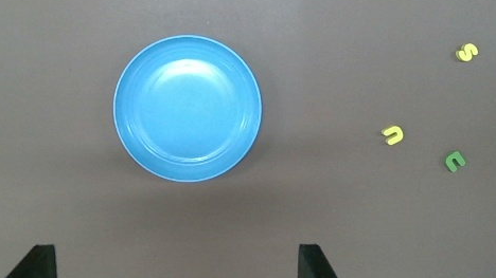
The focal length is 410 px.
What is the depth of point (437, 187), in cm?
57.7
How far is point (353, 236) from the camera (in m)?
0.585
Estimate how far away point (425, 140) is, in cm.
57.1
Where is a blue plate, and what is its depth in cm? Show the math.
Pixel: (188, 107)
Edges: (113, 108), (261, 108)
Span in pixels = 261 - 113 = 148 px
Real span ≈ 19.7 cm
Depth = focal length · real span / span in pixels = 410 · 19.7 / 148 = 54.6 cm
